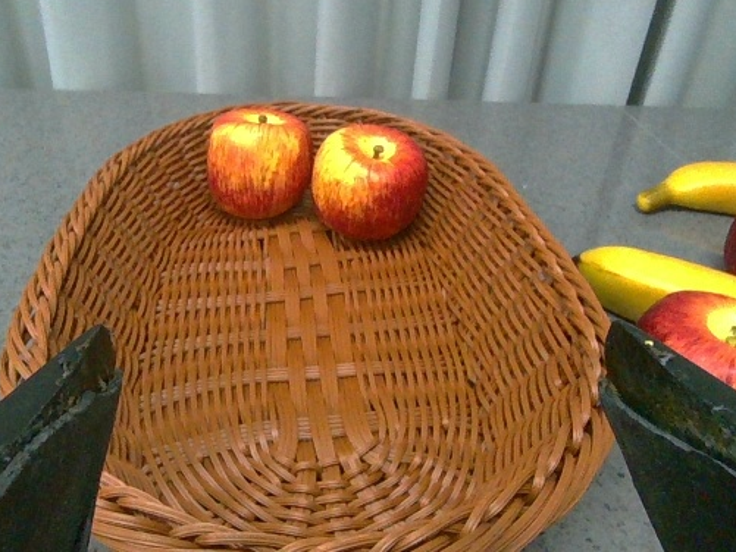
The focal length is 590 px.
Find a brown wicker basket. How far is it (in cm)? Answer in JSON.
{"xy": [334, 394], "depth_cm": 26.9}
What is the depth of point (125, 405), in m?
0.255
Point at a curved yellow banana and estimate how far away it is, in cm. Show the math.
Position in the image: (710, 185)
Endpoints: (701, 162), (701, 209)
Span in the image = 209 − 162 = 47 px
Actual span ≈ 3.7 cm
Distance from the camera = focal length × actual span ÷ span in the image = 590 × 3.7 ÷ 47 = 46.4 cm
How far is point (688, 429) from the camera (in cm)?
8.0
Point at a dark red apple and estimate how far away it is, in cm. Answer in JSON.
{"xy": [716, 331], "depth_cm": 24.0}
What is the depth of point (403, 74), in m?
0.665
